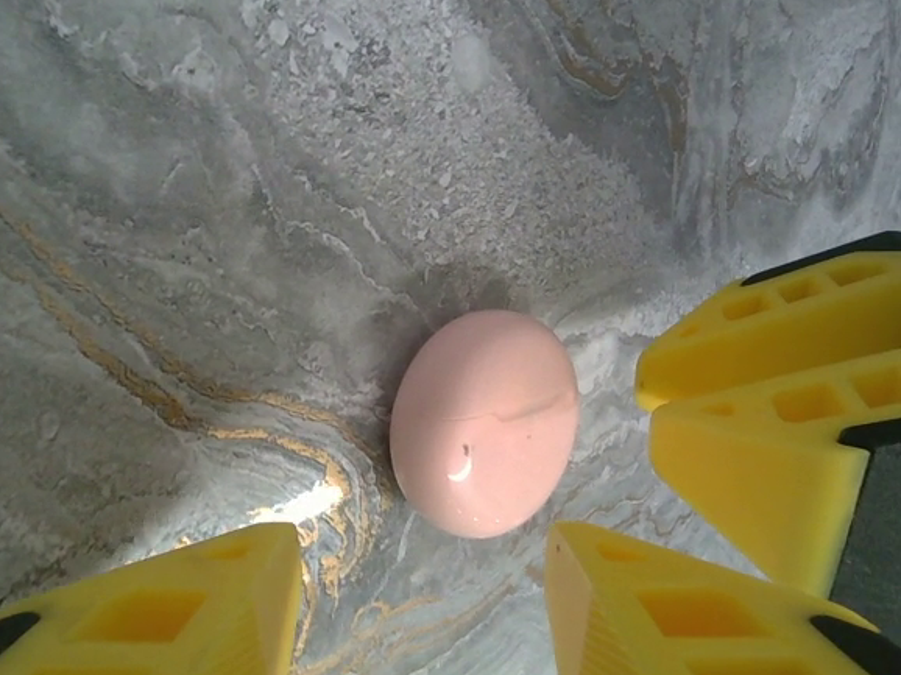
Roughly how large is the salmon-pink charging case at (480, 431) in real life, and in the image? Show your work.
Actual span ≈ 4.7 cm
Edge pixels: (455, 535), (511, 311)
Apparent span = √((511 − 455)² + (535 − 311)²) = 231 px
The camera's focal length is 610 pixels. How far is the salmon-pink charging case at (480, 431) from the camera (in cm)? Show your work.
Distance from the camera = focal length × actual span / apparent span = 610 × 4.7 / 231 = 12.4 cm
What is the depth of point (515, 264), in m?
0.152
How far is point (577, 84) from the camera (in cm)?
16.1
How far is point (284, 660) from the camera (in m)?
0.085
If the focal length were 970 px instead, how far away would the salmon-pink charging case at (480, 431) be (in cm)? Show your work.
Distance from the camera = focal length × actual span / apparent span = 970 × 4.7 / 231 = 19.7 cm
